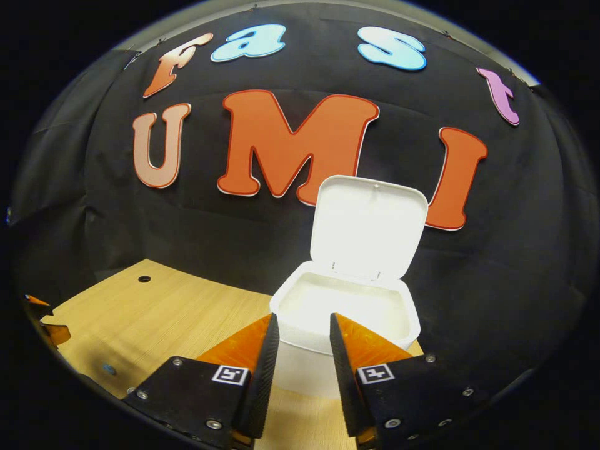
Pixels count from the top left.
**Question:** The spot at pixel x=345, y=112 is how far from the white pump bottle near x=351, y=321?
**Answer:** white pump bottle not visible

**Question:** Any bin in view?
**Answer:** yes

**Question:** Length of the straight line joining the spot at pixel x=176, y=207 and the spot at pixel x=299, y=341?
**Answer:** about 55.9 centimeters

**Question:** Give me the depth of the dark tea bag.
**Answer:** no dark tea bag in this image

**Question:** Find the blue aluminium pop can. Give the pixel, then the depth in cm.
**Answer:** no blue aluminium pop can in view

